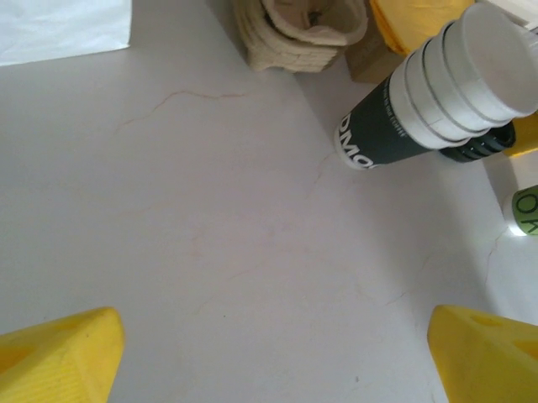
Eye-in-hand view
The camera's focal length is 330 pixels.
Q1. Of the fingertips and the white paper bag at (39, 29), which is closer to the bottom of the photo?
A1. The fingertips.

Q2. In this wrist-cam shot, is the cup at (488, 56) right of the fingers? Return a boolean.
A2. True

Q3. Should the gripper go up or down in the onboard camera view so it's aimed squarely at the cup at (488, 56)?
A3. Up.

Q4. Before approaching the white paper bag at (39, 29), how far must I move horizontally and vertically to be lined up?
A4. 6 inches left, 3 inches up.

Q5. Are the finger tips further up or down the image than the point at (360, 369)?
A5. Up.

